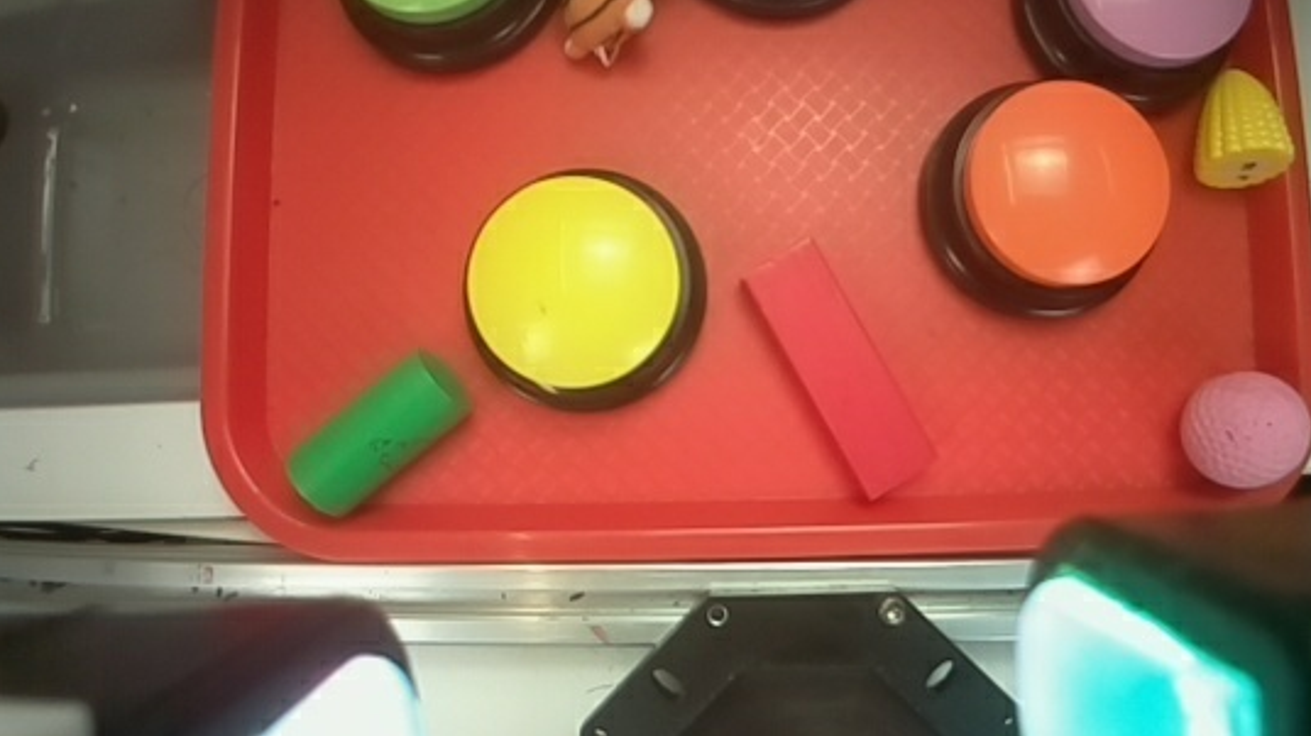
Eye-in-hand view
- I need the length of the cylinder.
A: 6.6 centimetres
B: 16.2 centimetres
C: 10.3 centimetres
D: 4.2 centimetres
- A
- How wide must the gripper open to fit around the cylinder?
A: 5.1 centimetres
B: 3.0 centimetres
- B
